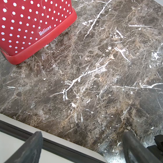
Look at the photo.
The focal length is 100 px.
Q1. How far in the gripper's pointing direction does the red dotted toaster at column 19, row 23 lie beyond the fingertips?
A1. 0.214m.

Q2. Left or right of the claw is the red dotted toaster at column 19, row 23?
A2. Left.

